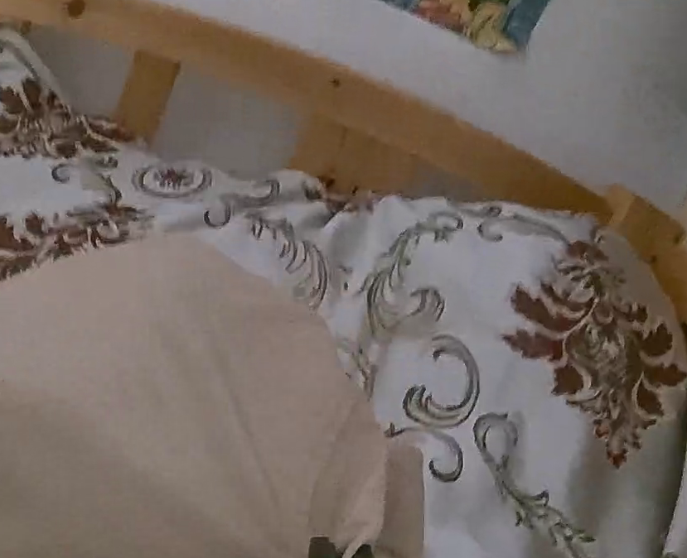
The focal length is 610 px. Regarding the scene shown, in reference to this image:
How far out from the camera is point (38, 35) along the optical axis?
0.59m

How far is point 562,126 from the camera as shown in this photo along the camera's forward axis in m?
0.66

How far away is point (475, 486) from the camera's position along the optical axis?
30.5cm

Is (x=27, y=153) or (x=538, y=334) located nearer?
(x=538, y=334)

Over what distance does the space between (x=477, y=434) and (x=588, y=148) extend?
0.45 meters

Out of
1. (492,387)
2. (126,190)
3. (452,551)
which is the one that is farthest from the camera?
(126,190)

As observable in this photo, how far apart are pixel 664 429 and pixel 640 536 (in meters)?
0.10

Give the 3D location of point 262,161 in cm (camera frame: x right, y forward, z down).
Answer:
(-8.2, 62.6, -12.3)

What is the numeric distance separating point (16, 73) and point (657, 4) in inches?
27.57

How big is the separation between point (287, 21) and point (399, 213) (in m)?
0.28

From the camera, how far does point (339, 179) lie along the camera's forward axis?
621 mm

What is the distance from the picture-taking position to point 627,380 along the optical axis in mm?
399

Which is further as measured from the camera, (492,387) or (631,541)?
(492,387)

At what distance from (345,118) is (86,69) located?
282mm

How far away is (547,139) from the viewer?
0.66 metres

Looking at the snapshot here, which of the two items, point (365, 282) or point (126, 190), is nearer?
point (365, 282)

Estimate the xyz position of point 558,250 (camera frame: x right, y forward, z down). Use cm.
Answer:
(17.1, 47.8, -2.8)

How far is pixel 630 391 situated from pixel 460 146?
30.8 cm

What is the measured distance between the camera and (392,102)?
60.0 centimetres

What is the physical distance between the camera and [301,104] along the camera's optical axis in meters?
0.60

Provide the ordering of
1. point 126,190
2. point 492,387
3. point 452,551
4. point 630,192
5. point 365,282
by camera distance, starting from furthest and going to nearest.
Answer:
point 630,192, point 126,190, point 365,282, point 492,387, point 452,551

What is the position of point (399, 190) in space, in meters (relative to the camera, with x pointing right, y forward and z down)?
(0.056, 0.620, -0.091)

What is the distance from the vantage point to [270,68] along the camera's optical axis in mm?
594
